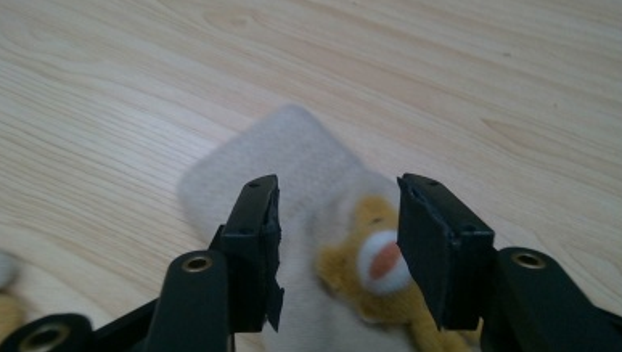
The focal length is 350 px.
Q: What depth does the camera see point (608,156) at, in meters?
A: 0.191 m.
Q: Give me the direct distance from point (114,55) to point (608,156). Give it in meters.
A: 0.285 m.
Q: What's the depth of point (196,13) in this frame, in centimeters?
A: 22.2 cm.
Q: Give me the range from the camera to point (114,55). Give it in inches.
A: 8.0 in.
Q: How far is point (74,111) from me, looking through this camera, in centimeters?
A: 18.3 cm.
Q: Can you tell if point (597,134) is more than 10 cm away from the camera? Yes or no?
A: Yes.
